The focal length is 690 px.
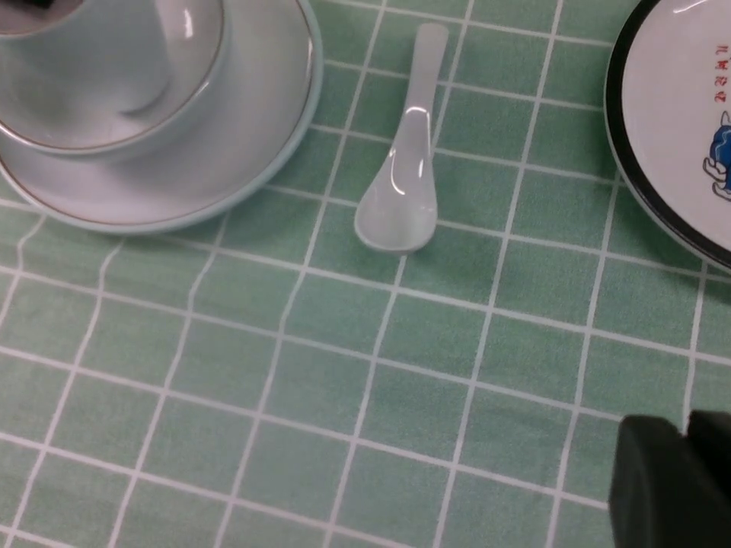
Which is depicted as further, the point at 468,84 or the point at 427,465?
the point at 468,84

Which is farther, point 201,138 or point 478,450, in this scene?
point 201,138

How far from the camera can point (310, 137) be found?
1.229 feet

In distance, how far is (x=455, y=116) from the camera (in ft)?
1.202

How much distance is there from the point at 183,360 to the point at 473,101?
20.0 centimetres

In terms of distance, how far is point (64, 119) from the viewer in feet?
1.209

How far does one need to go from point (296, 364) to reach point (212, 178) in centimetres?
10.5

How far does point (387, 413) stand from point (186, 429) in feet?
0.315

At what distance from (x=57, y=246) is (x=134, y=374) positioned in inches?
3.25

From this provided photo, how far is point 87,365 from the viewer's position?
35.2cm

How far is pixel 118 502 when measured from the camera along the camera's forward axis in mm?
330

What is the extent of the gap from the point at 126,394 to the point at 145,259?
0.069m

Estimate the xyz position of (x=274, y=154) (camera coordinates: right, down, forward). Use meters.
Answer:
(-0.045, -0.060, 0.353)

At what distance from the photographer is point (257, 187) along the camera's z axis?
13.78 inches

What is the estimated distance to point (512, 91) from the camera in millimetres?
366

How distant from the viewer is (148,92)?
0.353m

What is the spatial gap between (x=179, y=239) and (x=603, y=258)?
21.5 cm

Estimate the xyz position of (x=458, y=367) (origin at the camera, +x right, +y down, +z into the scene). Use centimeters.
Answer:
(4.4, 4.5, 32.6)

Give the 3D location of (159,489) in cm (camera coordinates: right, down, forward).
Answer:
(-9.5, 10.0, 32.9)

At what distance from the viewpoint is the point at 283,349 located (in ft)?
1.117
